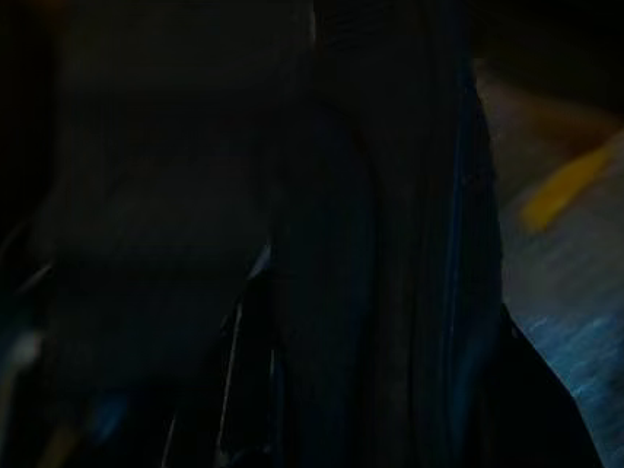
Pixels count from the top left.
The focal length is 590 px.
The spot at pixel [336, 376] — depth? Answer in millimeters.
71 millimeters
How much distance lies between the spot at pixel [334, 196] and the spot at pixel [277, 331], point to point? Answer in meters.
0.019 meters
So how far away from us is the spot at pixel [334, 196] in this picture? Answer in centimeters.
7.7 centimeters
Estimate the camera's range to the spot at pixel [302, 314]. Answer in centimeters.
7.4 centimeters
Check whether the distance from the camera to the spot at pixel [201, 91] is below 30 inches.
Yes
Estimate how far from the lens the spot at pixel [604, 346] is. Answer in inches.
11.3 inches
